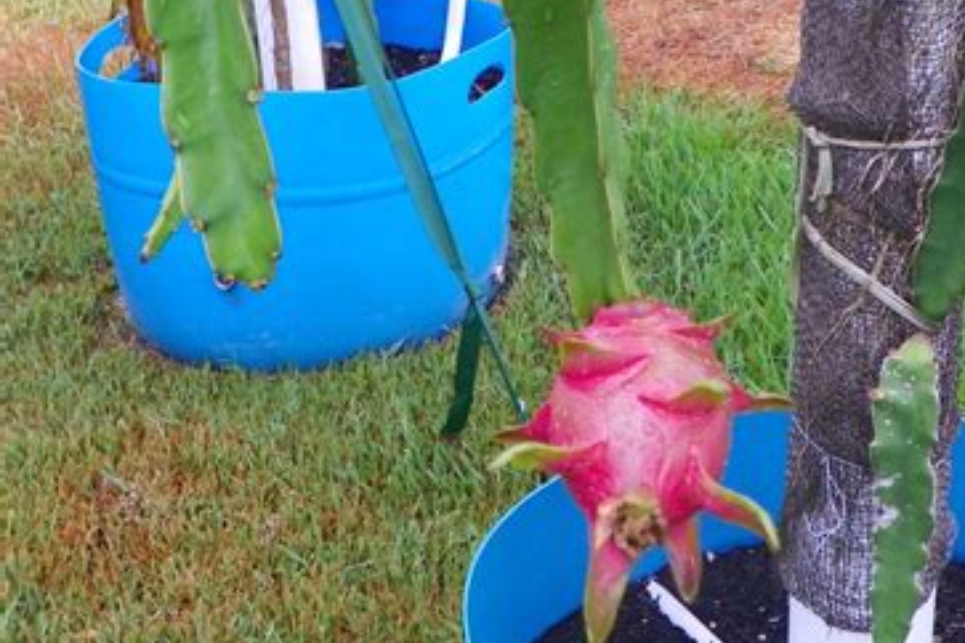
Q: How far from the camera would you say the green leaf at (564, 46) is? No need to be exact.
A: Roughly 1.7m.
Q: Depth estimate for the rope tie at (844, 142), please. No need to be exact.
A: Roughly 1.8m.
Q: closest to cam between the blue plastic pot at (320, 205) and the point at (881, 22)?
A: The point at (881, 22).
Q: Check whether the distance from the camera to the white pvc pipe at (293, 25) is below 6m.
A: Yes.
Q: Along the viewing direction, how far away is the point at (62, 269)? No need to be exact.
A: Roughly 3.2m.
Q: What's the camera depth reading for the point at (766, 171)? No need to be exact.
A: Roughly 3.2m.
